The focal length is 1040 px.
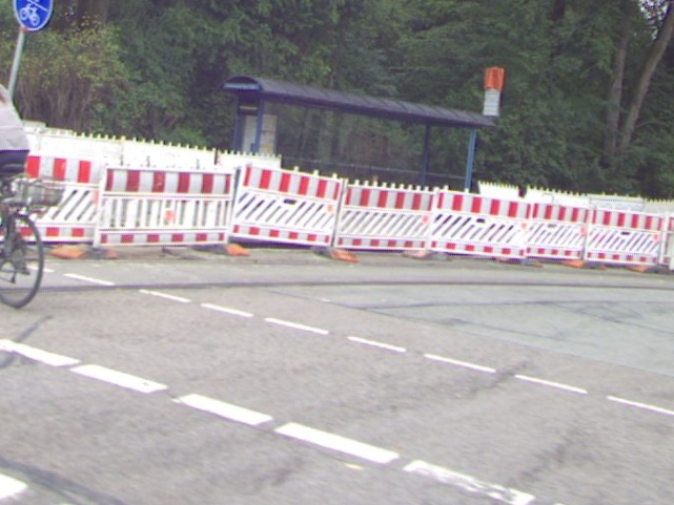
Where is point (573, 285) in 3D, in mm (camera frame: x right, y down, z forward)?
(3439, 417, 15930)

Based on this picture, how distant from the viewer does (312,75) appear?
2536cm

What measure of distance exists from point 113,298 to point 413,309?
139 inches

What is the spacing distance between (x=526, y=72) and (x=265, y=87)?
1045cm

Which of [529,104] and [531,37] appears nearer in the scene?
[529,104]

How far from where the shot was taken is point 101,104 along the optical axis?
1977 centimetres

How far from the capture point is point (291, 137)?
2594cm

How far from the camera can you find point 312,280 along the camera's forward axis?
11.9m

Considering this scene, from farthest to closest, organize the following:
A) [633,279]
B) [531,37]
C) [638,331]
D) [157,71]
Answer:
[531,37] → [157,71] → [633,279] → [638,331]

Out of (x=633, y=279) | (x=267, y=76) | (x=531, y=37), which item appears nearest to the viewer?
(x=633, y=279)

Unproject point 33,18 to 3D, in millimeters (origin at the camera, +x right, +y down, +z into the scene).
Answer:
(-3226, -2383, 10564)

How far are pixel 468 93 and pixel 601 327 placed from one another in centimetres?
1762

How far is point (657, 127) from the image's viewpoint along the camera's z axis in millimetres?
34225

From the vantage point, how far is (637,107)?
3256 centimetres

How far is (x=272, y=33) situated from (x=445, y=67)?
27.5 ft

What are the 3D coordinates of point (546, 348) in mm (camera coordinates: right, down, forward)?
(1900, 823, 10038)

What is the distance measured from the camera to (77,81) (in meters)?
20.0

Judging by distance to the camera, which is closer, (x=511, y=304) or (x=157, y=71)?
(x=511, y=304)

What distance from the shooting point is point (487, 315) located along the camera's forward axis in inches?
452

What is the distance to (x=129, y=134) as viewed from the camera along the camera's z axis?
20.6 meters

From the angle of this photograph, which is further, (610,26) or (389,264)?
(610,26)

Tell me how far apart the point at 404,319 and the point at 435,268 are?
522cm

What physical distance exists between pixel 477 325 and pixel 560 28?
24.1 metres
